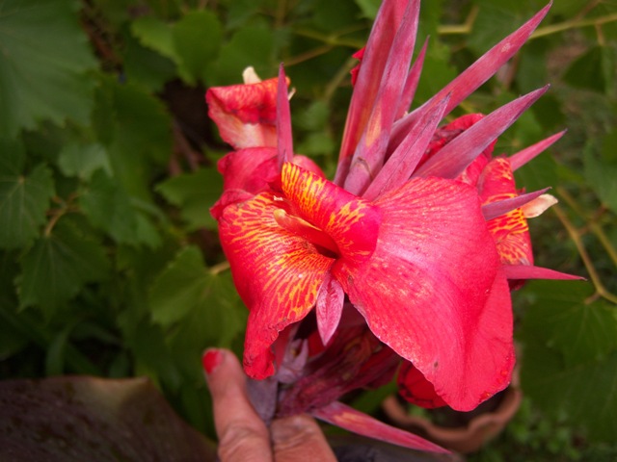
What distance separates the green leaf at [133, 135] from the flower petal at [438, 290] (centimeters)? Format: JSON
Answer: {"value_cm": 36.4}
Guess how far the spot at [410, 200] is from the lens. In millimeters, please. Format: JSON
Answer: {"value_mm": 327}
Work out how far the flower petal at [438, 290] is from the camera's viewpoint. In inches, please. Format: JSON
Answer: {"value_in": 12.5}
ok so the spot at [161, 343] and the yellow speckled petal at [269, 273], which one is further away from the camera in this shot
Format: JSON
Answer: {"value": "spot at [161, 343]"}
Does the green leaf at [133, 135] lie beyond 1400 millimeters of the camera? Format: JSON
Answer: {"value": false}
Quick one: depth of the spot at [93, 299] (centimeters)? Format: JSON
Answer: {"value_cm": 67.6}
